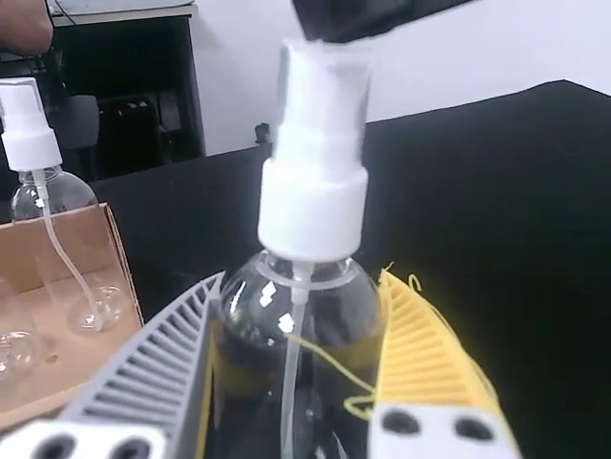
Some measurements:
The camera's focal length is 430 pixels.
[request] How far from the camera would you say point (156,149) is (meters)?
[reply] approx. 1.464 m
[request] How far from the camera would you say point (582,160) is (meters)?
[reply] approx. 0.525 m
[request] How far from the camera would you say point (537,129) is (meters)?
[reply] approx. 0.617 m
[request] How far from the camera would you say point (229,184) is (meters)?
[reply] approx. 0.493 m
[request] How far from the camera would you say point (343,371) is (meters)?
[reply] approx. 0.101 m
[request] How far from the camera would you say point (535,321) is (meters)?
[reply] approx. 0.300 m
